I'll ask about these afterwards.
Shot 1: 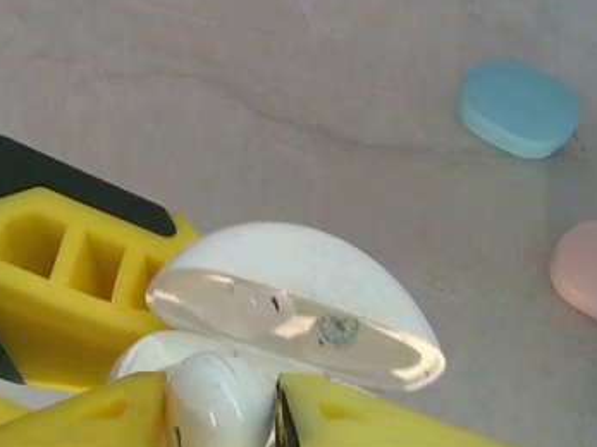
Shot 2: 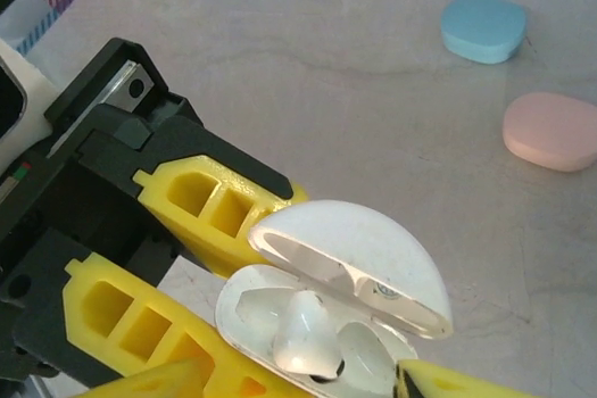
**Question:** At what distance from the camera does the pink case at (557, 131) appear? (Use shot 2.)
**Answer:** approx. 26.8 centimetres

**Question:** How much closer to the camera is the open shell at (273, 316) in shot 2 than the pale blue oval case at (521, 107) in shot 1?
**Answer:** 24.4 centimetres

